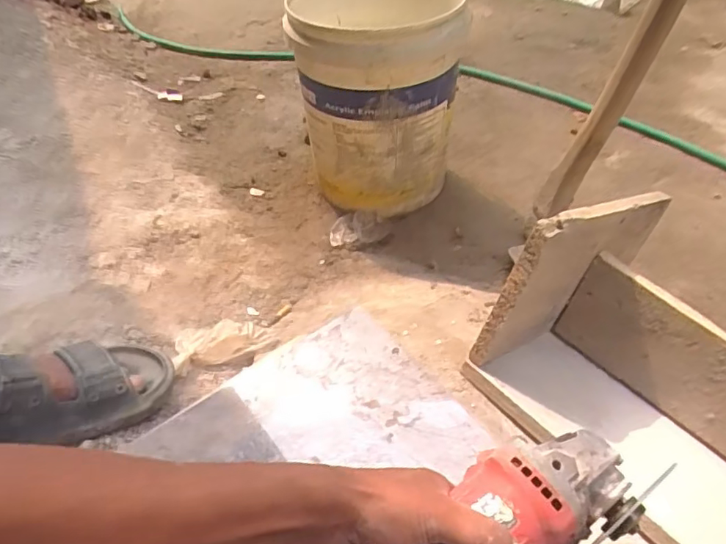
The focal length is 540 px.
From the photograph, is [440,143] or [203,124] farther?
[203,124]

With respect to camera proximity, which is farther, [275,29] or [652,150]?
[275,29]

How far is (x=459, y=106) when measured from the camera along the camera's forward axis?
1329 millimetres

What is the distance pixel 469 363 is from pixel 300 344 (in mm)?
191

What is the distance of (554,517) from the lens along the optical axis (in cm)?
33.4

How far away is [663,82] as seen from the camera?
1390 mm

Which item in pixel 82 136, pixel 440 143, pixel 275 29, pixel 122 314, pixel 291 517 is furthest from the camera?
pixel 275 29

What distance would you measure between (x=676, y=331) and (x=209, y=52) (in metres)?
1.491

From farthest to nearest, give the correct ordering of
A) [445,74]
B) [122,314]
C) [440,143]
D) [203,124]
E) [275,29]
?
1. [275,29]
2. [203,124]
3. [440,143]
4. [445,74]
5. [122,314]

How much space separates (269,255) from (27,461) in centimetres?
65.9

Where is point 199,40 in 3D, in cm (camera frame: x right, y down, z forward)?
(-52.0, -73.6, 168.9)

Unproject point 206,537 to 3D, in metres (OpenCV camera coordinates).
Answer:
(-0.082, 0.138, 0.285)

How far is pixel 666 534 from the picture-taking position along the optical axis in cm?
47.2

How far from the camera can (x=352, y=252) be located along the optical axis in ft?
3.215

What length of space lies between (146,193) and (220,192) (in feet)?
0.465

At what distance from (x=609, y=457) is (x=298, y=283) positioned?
1.811 ft

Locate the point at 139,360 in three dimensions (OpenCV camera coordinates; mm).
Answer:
(-254, 101, 616)

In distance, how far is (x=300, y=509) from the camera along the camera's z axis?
1.014 feet

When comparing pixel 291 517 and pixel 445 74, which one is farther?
pixel 445 74

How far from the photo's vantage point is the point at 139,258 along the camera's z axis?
844 mm

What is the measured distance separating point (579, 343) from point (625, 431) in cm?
13.0

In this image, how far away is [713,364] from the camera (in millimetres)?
563

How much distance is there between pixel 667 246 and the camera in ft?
3.140
